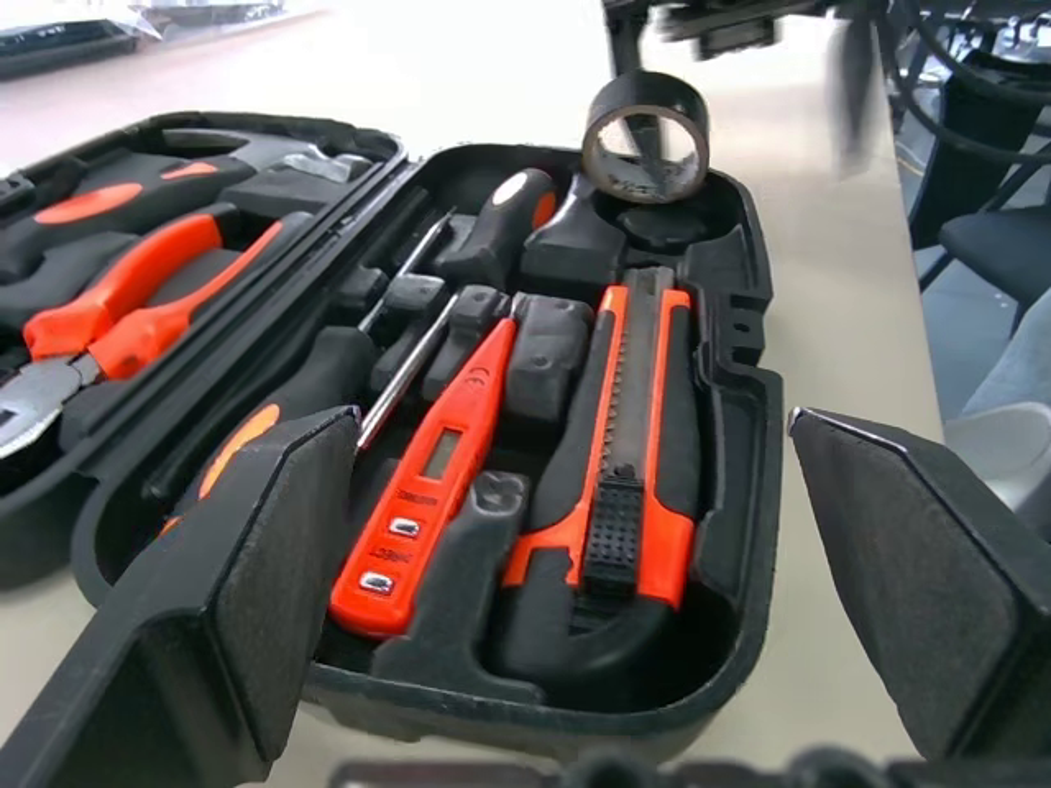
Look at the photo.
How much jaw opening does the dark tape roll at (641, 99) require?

4.5 centimeters.

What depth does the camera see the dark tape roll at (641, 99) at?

22.9 centimeters.

